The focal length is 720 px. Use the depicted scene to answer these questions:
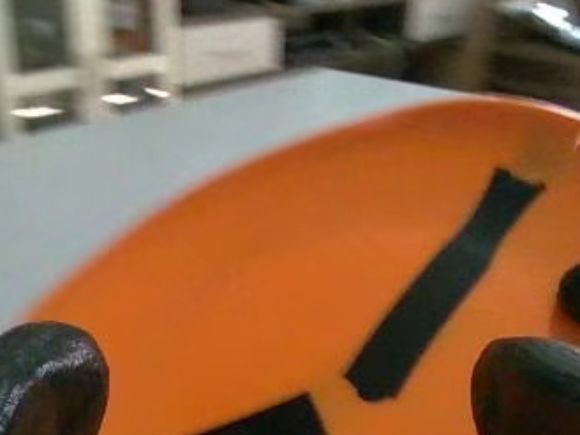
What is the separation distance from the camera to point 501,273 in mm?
212

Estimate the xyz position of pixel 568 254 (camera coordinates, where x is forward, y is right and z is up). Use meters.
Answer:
(0.211, 0.079, -0.011)

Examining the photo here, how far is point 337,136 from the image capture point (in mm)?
248

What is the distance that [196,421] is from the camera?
7.67 inches

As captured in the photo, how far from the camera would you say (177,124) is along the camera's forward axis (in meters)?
0.848

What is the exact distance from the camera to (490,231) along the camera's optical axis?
8.79 inches

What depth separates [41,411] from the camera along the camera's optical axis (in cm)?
7.5

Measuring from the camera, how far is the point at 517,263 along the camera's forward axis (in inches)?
8.37

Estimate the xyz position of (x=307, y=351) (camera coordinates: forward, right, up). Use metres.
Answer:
(0.207, 0.005, -0.039)

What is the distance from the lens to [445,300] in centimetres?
21.0

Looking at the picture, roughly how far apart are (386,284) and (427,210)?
30mm

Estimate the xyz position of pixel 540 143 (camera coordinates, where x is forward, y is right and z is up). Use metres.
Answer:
(0.235, 0.078, 0.022)

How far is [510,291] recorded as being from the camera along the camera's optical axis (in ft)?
0.677
